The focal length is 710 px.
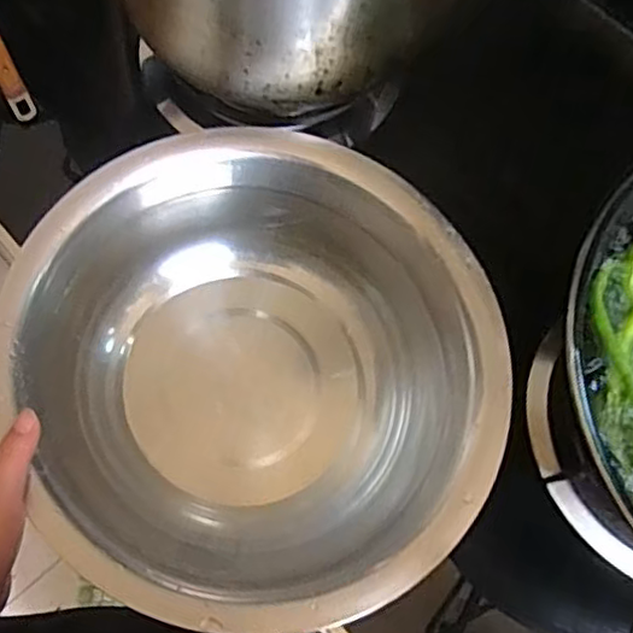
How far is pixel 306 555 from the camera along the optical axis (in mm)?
431

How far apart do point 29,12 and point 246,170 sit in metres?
0.971

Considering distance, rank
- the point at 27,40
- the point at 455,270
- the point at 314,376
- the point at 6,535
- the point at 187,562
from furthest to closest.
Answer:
the point at 27,40 > the point at 314,376 > the point at 455,270 > the point at 187,562 > the point at 6,535

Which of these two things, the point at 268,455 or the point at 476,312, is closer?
the point at 476,312

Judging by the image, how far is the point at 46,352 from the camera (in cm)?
43.7

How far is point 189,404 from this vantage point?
499 millimetres

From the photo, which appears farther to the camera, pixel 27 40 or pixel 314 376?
pixel 27 40

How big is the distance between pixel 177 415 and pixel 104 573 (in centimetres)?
14.4

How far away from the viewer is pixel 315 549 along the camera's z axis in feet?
1.425

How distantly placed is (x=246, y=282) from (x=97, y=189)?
12.7 centimetres

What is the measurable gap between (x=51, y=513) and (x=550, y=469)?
338 mm

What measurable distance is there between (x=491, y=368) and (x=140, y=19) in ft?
1.067

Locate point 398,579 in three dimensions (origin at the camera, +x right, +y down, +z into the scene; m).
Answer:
(0.041, 0.142, 0.392)

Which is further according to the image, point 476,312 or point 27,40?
point 27,40

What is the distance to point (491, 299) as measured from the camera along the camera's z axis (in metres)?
0.453

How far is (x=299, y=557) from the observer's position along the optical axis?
42.9 centimetres

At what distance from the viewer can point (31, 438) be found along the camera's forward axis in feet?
1.224

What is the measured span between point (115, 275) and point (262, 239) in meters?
0.107

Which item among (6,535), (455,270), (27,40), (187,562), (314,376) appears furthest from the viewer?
(27,40)

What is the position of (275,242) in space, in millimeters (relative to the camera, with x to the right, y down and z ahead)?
(-31, -52, 501)

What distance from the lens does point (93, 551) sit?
0.378m

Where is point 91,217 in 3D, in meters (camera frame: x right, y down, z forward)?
(-0.149, -0.065, 0.444)

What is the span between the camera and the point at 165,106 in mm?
595
